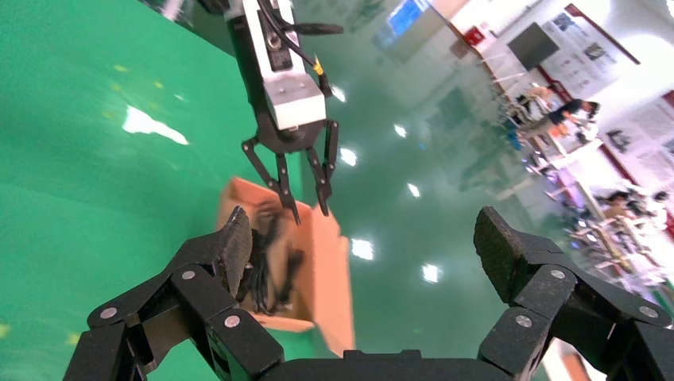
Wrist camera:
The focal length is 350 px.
Question: Compute the depth of the spot at (141,275) in camera coordinates. Measure in mm.
Answer: approximately 505 mm

